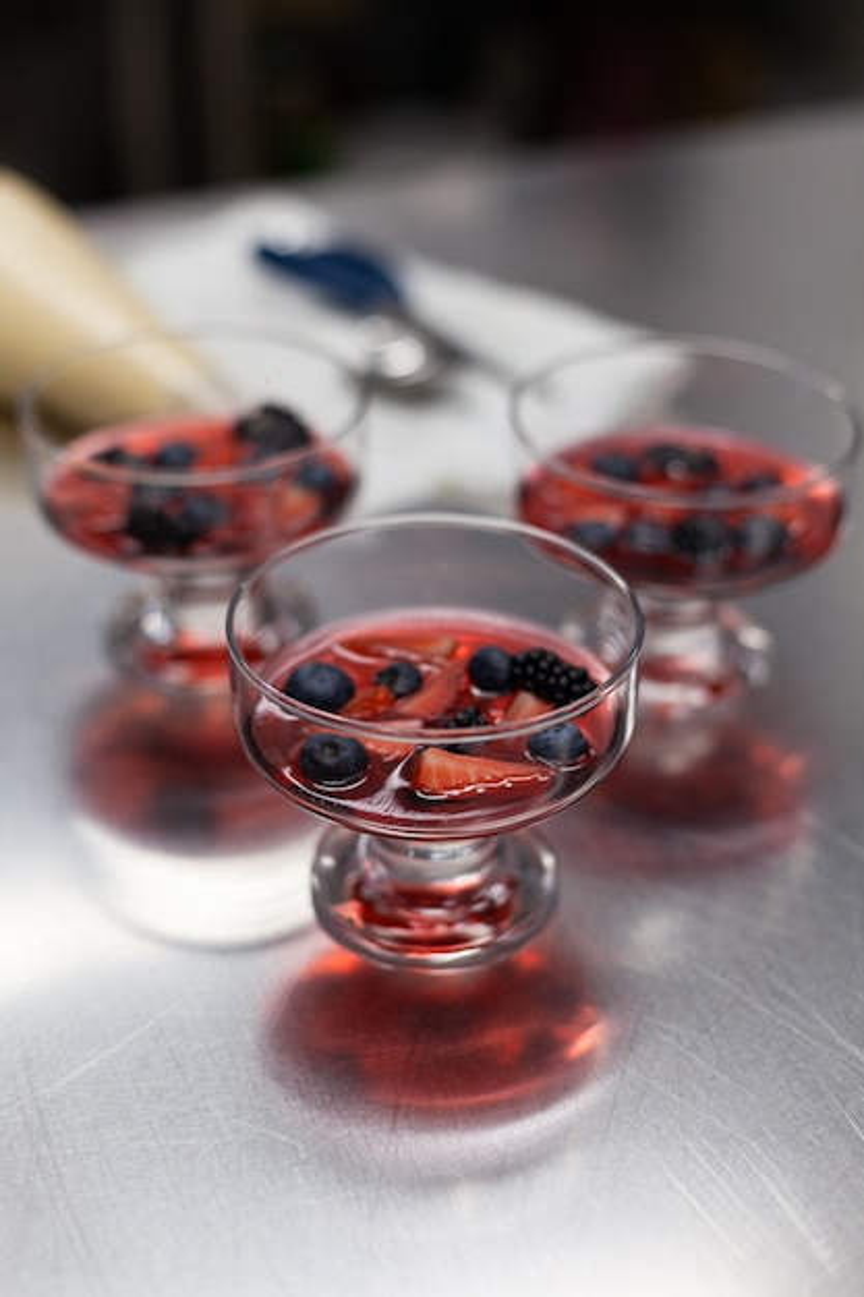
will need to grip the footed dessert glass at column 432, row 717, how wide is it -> 9.4 centimeters wide.
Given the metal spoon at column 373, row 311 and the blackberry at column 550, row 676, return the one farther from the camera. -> I'd go with the metal spoon.
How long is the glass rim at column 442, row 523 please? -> It's about 9.8 centimeters long.
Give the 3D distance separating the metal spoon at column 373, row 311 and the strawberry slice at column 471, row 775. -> approx 35.6 centimeters
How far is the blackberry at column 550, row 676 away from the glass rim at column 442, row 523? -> Roughly 6.0 centimeters.
